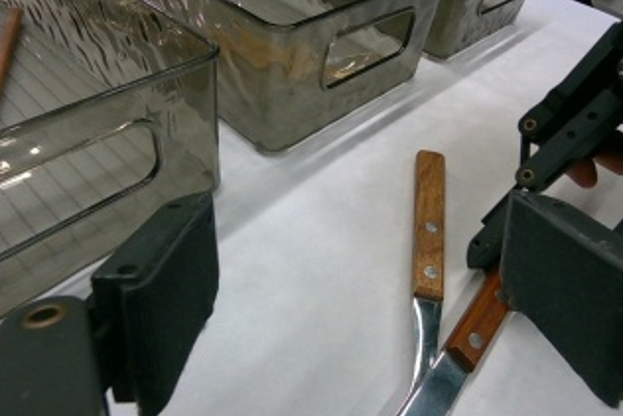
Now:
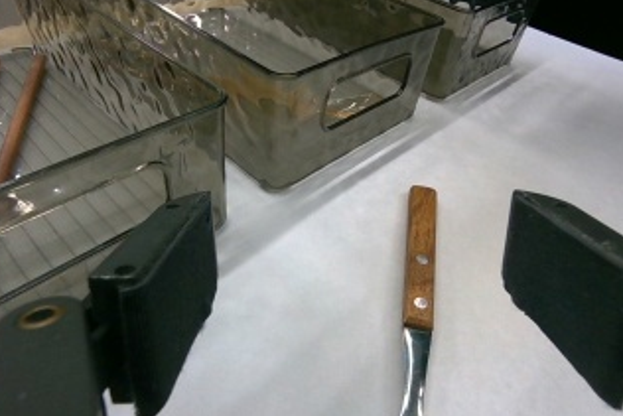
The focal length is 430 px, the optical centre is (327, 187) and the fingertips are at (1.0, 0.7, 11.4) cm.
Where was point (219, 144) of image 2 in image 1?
[211, 104]
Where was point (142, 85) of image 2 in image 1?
[127, 40]
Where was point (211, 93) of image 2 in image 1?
[201, 45]
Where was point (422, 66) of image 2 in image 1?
[426, 22]
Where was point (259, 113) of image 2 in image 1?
[253, 71]
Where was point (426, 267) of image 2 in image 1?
[436, 235]
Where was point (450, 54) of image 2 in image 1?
[453, 11]
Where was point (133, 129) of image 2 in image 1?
[116, 85]
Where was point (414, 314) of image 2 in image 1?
[424, 283]
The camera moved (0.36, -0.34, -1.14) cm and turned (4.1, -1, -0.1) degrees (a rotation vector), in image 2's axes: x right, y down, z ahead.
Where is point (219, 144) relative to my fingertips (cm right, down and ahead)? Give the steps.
In image 1: (211, 104)
Lens distortion: small
With the camera's turn undone = (211, 104) rotated by (-4.1, 1, 0.1) degrees = (220, 136)
Parallax in y = 136 - 144 = -8 px, too small to triangulate
Depth: about 19.2 cm
Right of the camera = (x - centre x) * depth / focal length = (219 - 327) * 19.2 / 430 = -4.8 cm
Down from the camera = (y - centre y) * depth / focal length = (144 - 187) * 19.2 / 430 = -1.9 cm
Offset = (right, down, depth) - fingertips = (-4.8, -1.9, 19.2) - (1.0, 0.7, 11.4) = (-5.8, -2.6, 7.8) cm
Would closing now pinch that exact spot? no
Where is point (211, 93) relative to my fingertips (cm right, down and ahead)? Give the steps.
In image 1: (201, 45)
Lens distortion: small
With the camera's turn undone = (201, 45) rotated by (-4.1, 1, 0.1) degrees = (212, 79)
Parallax in y = 79 - 93 = -14 px
Pixels from centre = 79 - 187 = -108 px
Depth = (focal length * move down - pixels from centre * move ahead) / parallax = (430 * (-0.34) - (-108) * (-1.14)) / (-14) = (-146.2 - 123.12) / (-14) = -269.32 / (-14) = 19.2 cm
Right of the camera = (x - centre x) * depth / focal length = (211 - 327) * 19.2 / 430 = -5.2 cm
Down from the camera = (y - centre y) * depth / focal length = (93 - 187) * 19.2 / 430 = -4.2 cm
Offset = (right, down, depth) - fingertips = (-5.2, -4.2, 19.2) - (1.0, 0.7, 11.4) = (-6.2, -4.9, 7.8) cm
Would closing now pinch that exact spot? no
